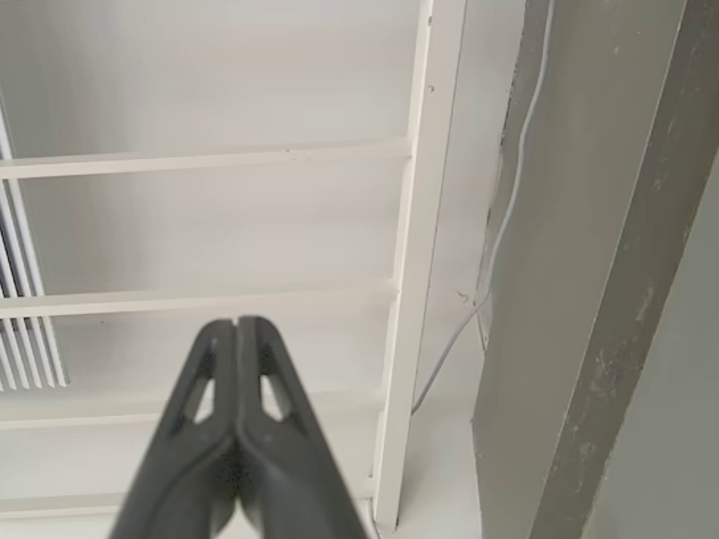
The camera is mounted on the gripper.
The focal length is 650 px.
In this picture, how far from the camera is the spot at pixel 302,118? 40.0 in
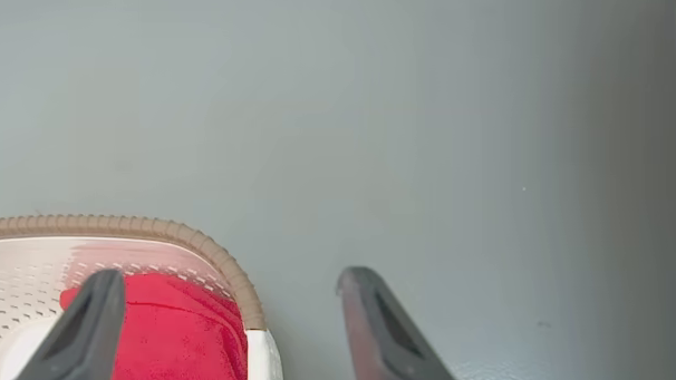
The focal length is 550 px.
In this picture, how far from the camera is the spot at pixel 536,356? 14.0 in
